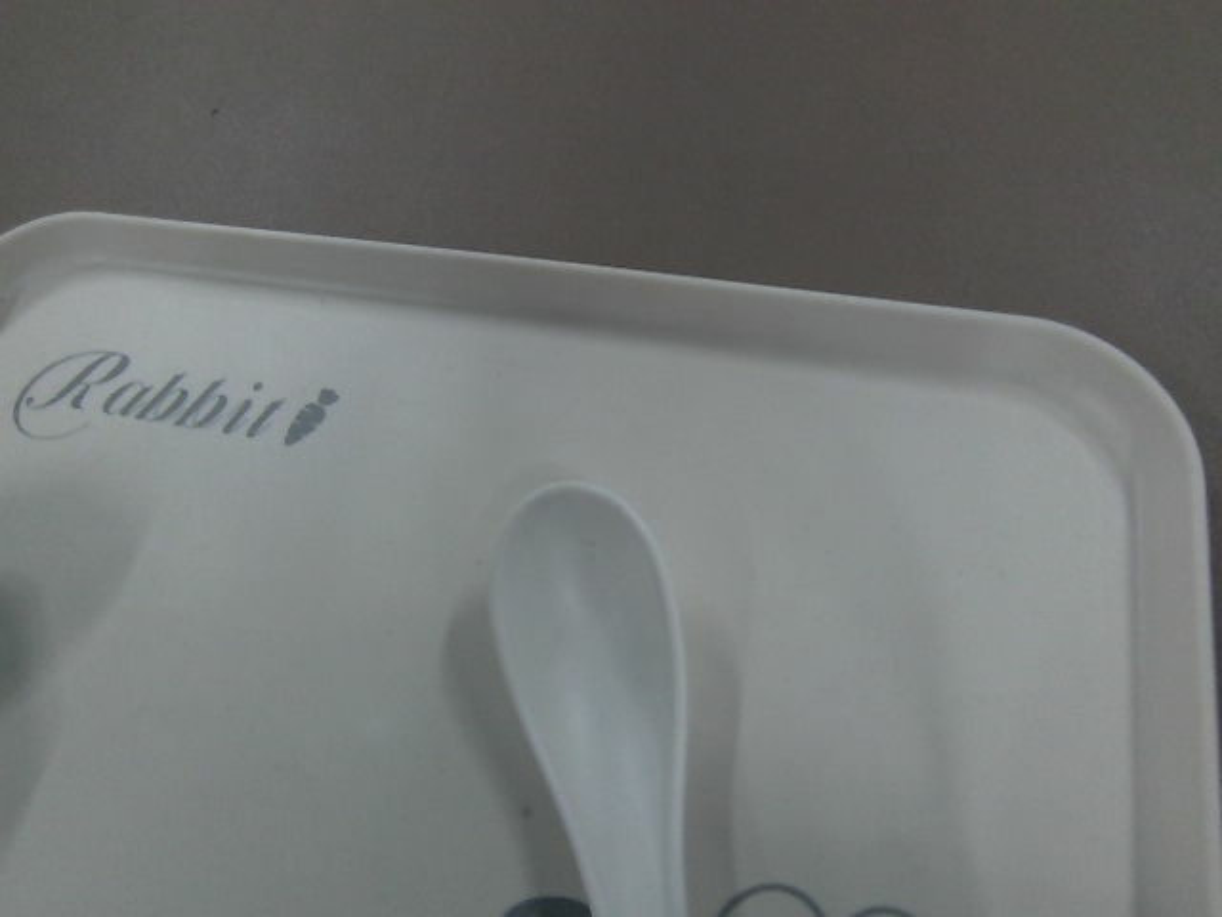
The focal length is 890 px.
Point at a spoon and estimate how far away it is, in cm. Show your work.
Pixel: (583, 612)
Opposite edges: (520, 714), (685, 691)
Span in the image = √((685 − 520)² + (714 − 691)²) = 167 px
Real span ≈ 3.3 cm
Distance = focal length × real span / span in the image = 890 × 3.3 / 167 = 17.6 cm
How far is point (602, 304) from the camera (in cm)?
21.9
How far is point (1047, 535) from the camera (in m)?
0.184
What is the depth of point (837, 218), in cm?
22.7
